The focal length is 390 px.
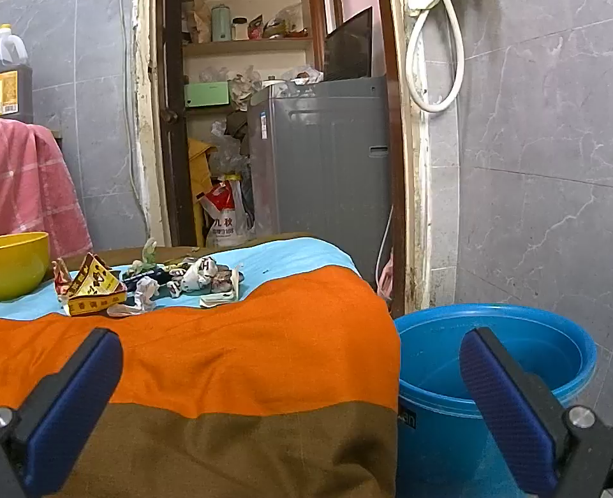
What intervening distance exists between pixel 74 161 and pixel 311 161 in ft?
2.57

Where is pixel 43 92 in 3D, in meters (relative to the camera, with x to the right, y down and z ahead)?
(-0.665, -0.388, 0.768)

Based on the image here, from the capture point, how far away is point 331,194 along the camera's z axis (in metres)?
1.38

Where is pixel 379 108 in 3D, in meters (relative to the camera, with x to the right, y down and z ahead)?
(0.269, -0.507, 1.348)

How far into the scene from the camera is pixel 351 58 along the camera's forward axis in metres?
1.46

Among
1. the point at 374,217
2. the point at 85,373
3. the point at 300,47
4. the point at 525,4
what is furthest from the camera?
the point at 300,47

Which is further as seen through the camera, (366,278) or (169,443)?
(366,278)

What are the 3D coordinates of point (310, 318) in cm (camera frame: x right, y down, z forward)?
(0.3, 5.2, 29.0)

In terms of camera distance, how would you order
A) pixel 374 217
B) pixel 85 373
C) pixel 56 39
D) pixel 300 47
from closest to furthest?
pixel 85 373 → pixel 56 39 → pixel 374 217 → pixel 300 47

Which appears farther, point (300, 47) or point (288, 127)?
point (300, 47)

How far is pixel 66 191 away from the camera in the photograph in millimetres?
742

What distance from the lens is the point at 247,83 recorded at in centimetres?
201.6

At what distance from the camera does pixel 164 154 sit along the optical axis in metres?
0.95

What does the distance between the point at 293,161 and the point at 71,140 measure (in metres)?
0.73

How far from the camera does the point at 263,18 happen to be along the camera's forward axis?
202.2cm

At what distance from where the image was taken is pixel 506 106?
78.4 cm

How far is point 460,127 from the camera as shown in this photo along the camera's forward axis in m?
0.99

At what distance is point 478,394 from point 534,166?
80.2 cm

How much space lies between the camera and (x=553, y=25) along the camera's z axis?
56.6 cm

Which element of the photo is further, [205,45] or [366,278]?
[205,45]

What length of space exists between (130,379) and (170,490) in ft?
0.29

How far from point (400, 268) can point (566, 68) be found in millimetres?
762

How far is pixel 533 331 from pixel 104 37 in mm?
1075
